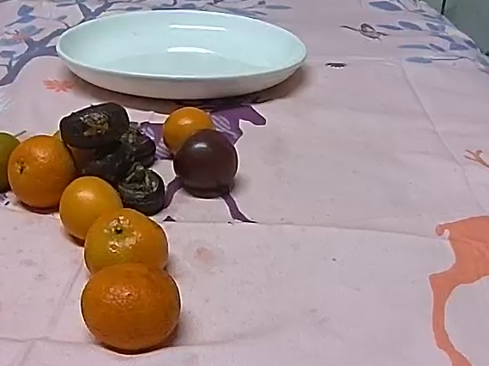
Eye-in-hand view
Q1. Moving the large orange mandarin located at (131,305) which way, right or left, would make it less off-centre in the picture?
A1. Right.

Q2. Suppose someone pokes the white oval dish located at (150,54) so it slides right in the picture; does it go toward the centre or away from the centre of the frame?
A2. Toward the centre.

